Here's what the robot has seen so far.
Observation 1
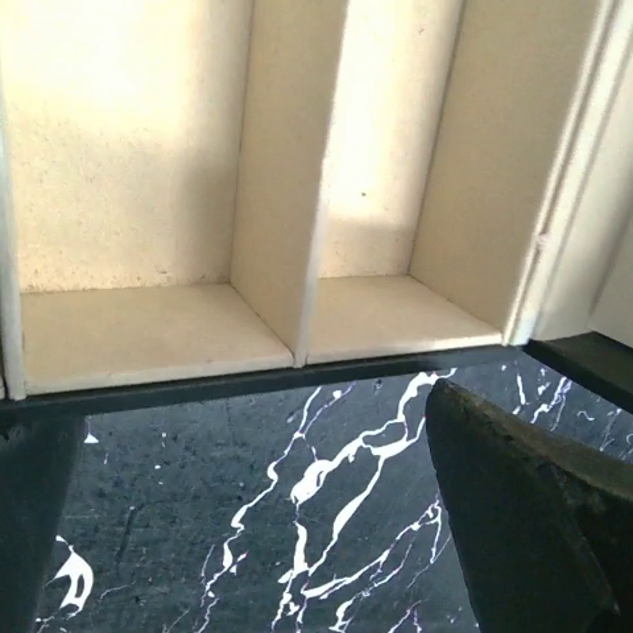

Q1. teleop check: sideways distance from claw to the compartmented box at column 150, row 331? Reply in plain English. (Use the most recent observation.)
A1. Roughly 23 mm to the left.

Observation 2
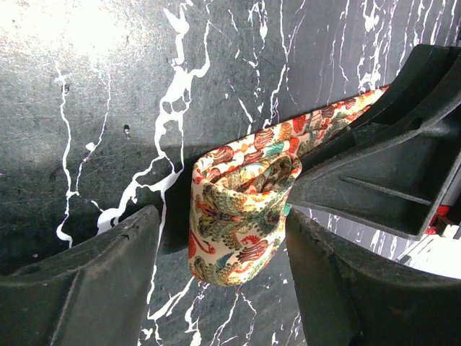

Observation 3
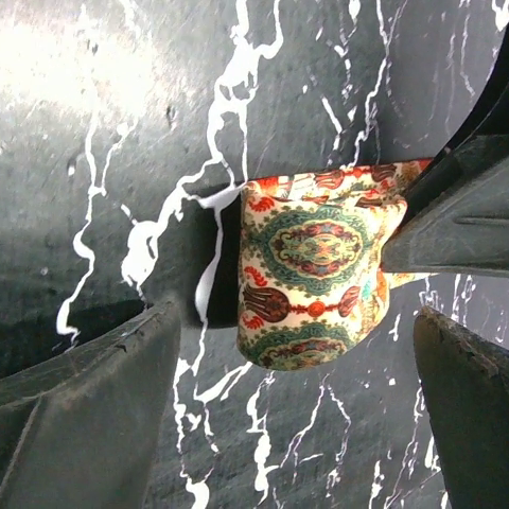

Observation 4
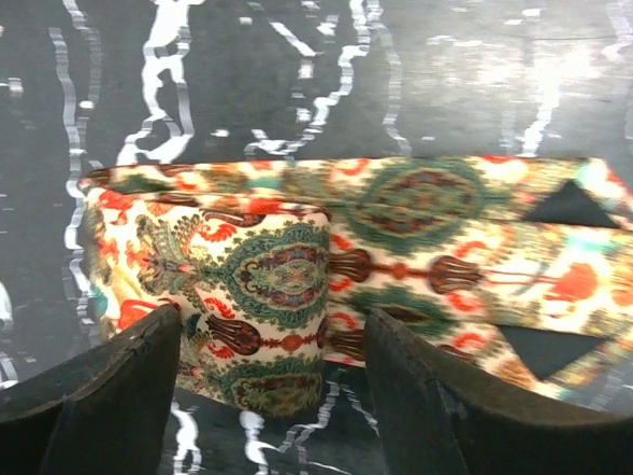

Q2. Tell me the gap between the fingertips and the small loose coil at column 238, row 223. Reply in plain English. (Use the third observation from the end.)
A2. Something like 15 mm.

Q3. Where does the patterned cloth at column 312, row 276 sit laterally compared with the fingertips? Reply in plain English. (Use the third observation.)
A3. My estimate is 6 mm to the right.

